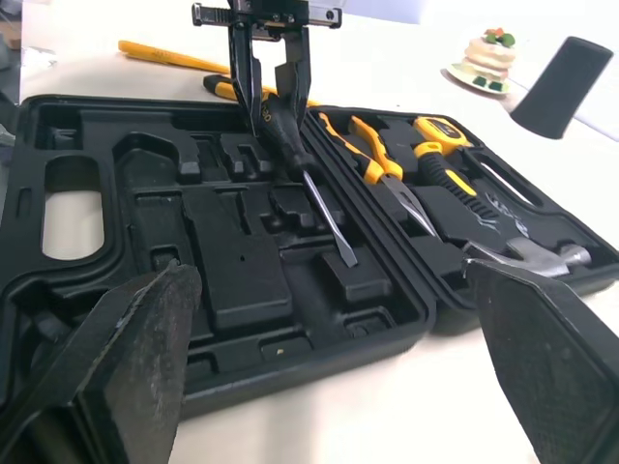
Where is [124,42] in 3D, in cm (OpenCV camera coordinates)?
(-19.3, -20.0, 39.8)

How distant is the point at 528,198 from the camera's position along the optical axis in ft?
1.14

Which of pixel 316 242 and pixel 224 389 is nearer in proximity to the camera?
pixel 224 389

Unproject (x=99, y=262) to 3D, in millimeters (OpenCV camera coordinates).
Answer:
(-94, 13, 171)

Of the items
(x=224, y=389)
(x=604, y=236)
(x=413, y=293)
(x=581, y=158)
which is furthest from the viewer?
(x=581, y=158)

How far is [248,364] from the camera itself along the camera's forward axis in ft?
0.55

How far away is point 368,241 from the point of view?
0.783 feet

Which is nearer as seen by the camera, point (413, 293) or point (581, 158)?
point (413, 293)

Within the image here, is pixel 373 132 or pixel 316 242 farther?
pixel 373 132

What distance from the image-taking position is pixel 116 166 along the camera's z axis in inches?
9.61

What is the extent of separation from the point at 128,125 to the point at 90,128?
24mm

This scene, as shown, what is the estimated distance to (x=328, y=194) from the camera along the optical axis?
268 mm

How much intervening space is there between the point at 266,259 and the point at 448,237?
134mm

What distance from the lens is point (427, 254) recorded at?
9.46 inches

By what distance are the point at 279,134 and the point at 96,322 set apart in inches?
9.17

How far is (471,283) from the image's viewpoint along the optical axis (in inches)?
3.94

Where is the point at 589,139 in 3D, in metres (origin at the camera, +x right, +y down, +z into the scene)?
(0.447, -0.149, 0.604)

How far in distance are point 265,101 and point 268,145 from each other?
0.116ft

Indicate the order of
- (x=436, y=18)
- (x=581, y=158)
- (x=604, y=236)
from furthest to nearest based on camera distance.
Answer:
(x=436, y=18) > (x=581, y=158) > (x=604, y=236)

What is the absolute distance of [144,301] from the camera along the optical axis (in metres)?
0.07

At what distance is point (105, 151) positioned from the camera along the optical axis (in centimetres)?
23.7

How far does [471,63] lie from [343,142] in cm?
44.8

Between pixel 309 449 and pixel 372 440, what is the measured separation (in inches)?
1.22
